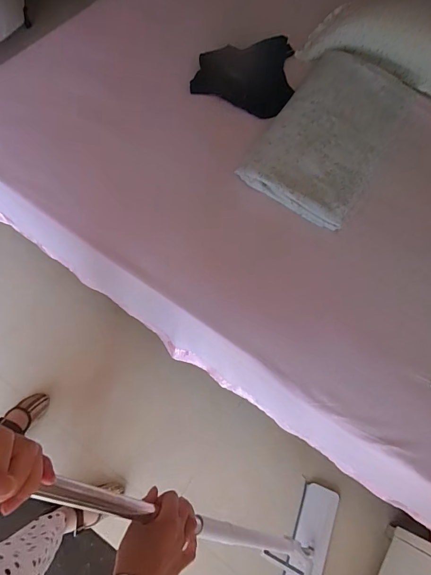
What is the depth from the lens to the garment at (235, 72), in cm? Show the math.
Edges: (189, 90), (294, 90)
Actual size across the line of sight ≈ 32.9 cm
Size in pixels = 294 − 189 = 105 px
Focal length ≈ 340 px
Depth = focal length × actual size ÷ size in pixels = 340 × 32.9 ÷ 105 = 106.5 cm
